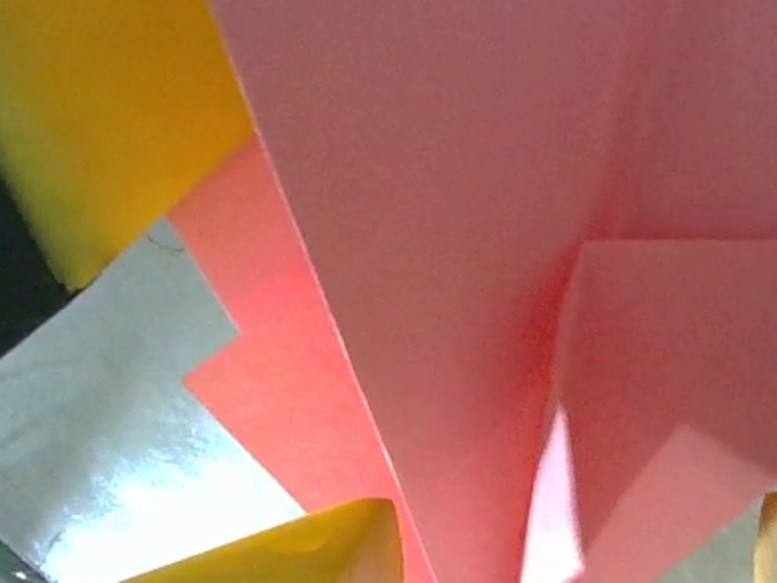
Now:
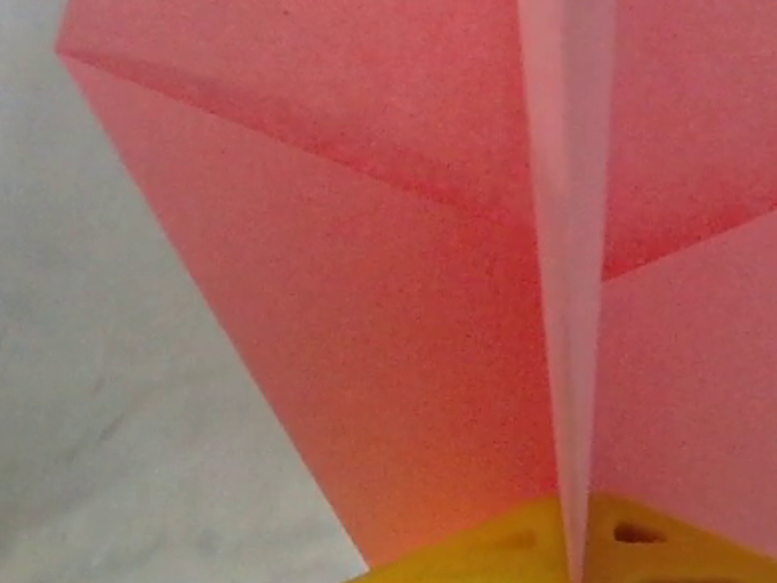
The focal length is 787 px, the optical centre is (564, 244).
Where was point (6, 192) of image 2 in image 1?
out of view
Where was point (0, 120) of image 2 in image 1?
out of view
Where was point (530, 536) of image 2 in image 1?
on the gripper
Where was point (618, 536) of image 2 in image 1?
on the gripper
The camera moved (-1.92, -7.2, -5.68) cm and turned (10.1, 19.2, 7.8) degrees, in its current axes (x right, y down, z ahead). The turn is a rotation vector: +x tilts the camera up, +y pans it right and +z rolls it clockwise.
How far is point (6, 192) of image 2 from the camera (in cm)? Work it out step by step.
Match in image 1: out of view, so can't triangulate
Depth by eye ~ 16.3 cm
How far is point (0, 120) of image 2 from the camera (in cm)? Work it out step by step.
Match in image 1: out of view, so can't triangulate
Depth by eye ~ 16.0 cm
